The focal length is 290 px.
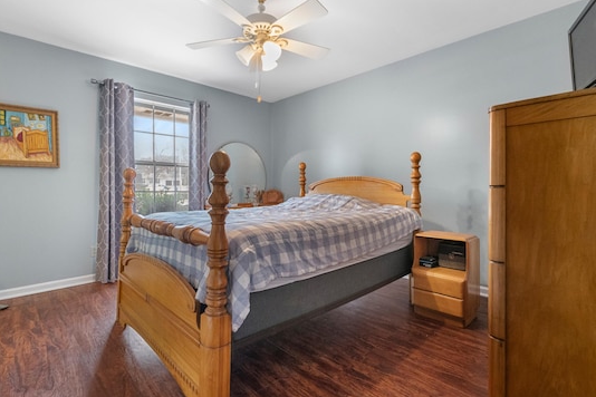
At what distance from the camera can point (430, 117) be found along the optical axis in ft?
11.2

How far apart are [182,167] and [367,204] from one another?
262cm

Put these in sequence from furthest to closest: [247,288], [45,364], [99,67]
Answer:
1. [99,67]
2. [45,364]
3. [247,288]

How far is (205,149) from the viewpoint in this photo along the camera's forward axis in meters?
4.28

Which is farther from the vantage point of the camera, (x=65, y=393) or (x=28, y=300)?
(x=28, y=300)

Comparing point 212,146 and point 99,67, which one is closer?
point 99,67

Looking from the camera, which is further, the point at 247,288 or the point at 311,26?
the point at 311,26

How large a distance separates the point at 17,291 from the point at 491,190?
4035 mm

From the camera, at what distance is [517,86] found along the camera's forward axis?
287 cm

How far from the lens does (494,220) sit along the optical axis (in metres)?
1.00

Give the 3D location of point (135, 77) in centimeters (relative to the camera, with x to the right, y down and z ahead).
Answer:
(-208, -155, 361)

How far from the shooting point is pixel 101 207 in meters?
3.32

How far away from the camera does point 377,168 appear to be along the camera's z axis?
12.7 feet

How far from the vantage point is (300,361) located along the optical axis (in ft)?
6.26

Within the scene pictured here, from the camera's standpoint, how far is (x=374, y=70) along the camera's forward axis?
3880 millimetres

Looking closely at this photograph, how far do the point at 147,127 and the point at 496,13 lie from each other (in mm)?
4007

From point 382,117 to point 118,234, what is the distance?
11.7 ft

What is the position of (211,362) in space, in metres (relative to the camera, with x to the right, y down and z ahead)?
(-0.39, 0.73, 1.31)

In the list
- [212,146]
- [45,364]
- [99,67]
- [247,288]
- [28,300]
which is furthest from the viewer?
[212,146]

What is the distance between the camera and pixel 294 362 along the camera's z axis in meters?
1.89

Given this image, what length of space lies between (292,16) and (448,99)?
2.09m

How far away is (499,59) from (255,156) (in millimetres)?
3496

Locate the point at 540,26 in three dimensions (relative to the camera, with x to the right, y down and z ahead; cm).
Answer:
(217, -156, 273)
